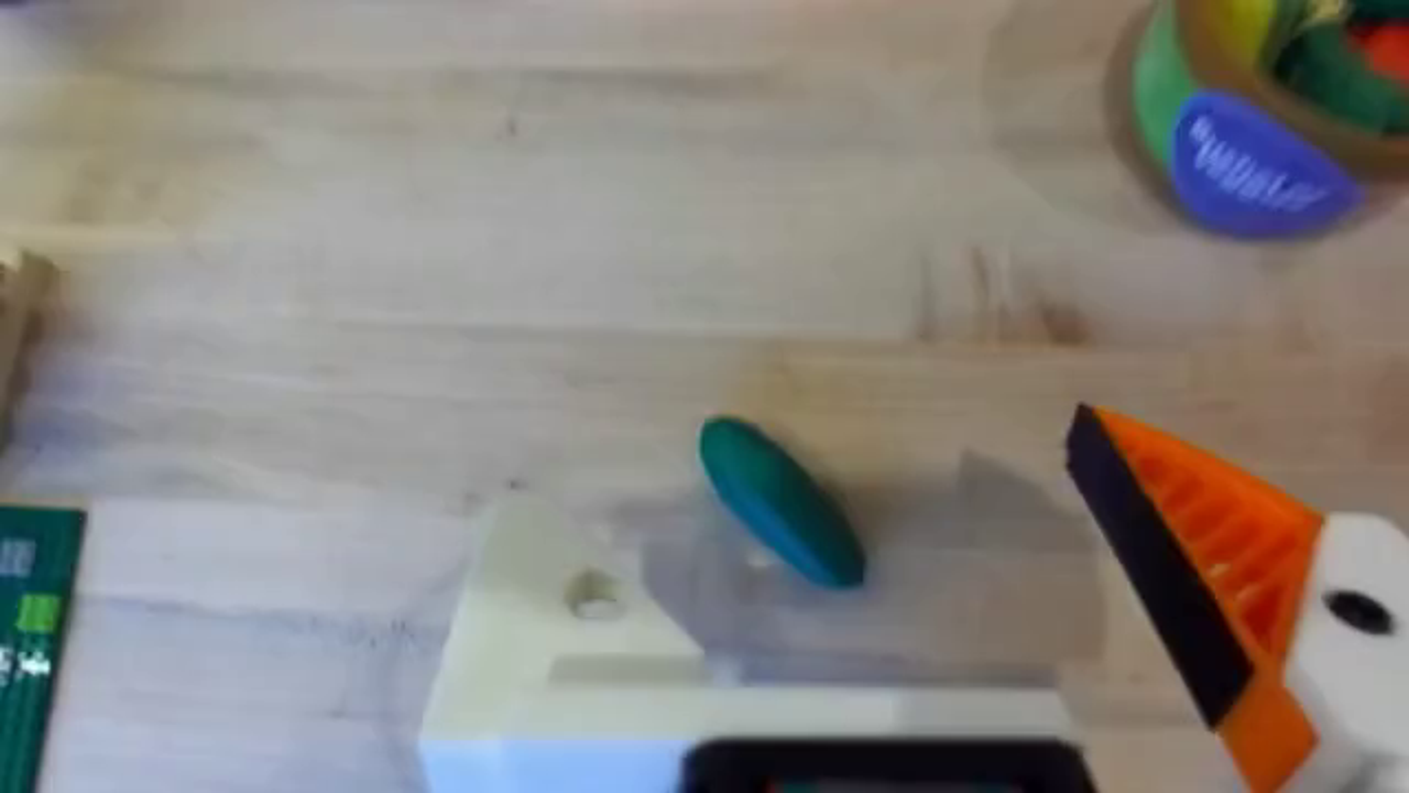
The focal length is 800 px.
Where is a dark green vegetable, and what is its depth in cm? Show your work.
Location: (782, 501)
Edges: (701, 425), (860, 584)
Size in pixels = √((860 − 701)² + (584 − 425)²) = 225 px
True size ≈ 9.2 cm
Depth = focal length × true size ÷ size in pixels = 800 × 9.2 ÷ 225 = 32.7 cm
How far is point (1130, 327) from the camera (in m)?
0.348
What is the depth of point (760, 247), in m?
0.373
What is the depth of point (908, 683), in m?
0.329
